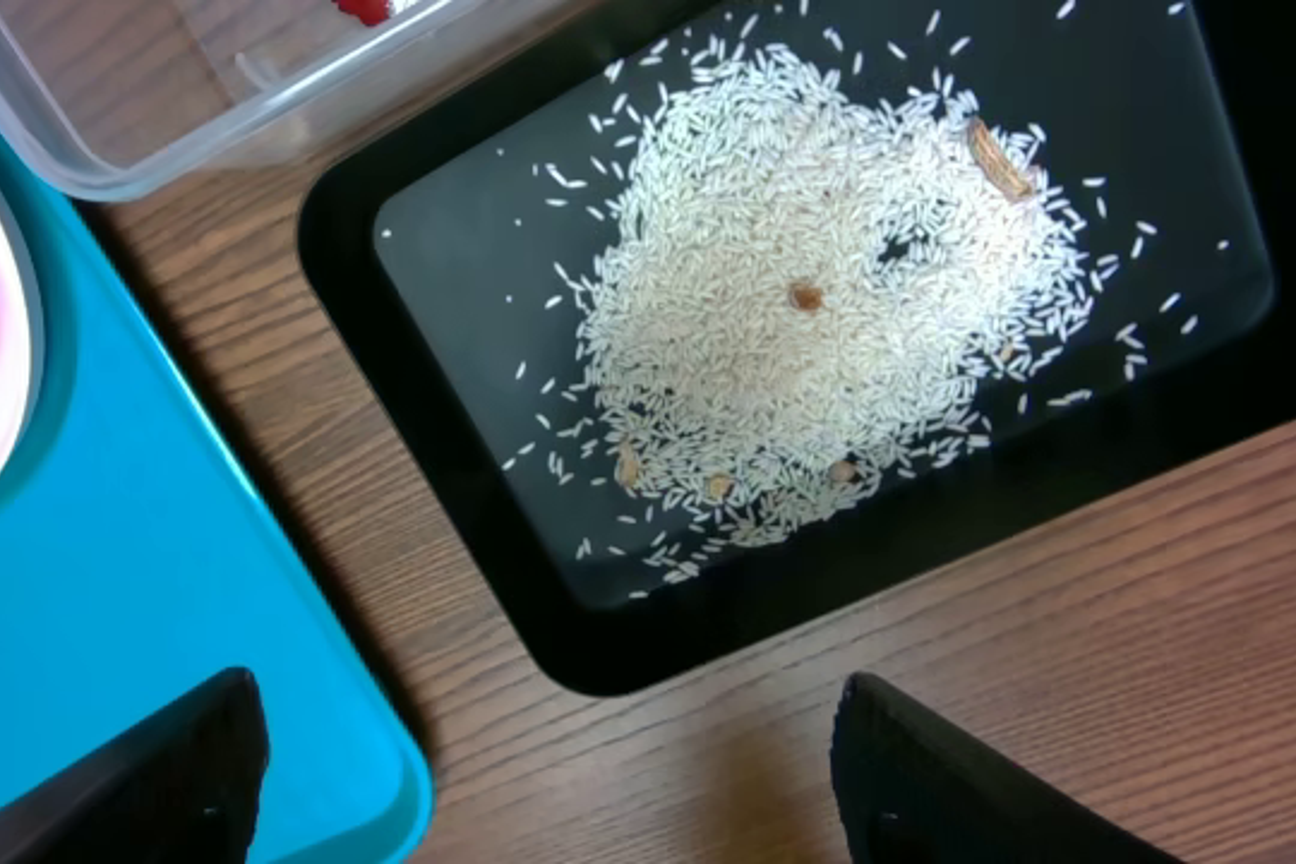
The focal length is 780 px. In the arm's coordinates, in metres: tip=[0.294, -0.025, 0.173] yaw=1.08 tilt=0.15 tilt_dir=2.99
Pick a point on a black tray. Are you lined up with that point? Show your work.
Black tray: at (394, 229)
Going straight down, the gripper lands at: (574, 380)
Gap right in the image ≈ -0.061 m
Gap up in the image ≈ 0.050 m
Image right, in the arm's axes = (cos(yaw), sin(yaw)) = (cos(1.08), sin(1.08)) = (0.471, 0.882)
Image up, in the arm's axes = (-sin(yaw), cos(yaw)) = (-0.882, 0.471)
Move = gap right × image right + gap up × image up = -0.061 × (0.471, 0.882) + 0.050 × (-0.882, 0.471) = (-0.073, -0.030) m
Goal = tip + move = (0.294, -0.025) + (-0.073, -0.030) = (0.221, -0.055) m
Distance to move = √((-0.073)² + (-0.030)²) = 0.079 m
Lined up (within 0.02 m)? 0.079 ≥ 0.02, so no
